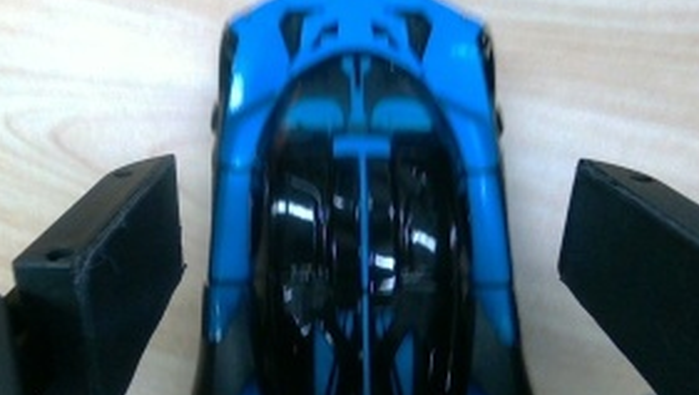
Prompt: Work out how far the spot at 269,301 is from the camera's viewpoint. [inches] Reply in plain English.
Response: The spot at 269,301 lies at roughly 4.1 in from the camera.

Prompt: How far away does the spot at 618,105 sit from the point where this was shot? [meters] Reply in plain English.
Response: The range from the camera to the spot at 618,105 is 0.154 m.

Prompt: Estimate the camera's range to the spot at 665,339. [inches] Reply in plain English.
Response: Looking through the camera, the spot at 665,339 is about 3.0 in away.

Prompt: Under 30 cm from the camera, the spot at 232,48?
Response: Yes

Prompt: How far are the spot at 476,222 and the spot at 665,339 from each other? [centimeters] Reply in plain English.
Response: distance from the spot at 476,222 to the spot at 665,339 is roughly 4.3 cm

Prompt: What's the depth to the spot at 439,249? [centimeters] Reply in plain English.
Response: The camera is separated from the spot at 439,249 by 10.8 cm.

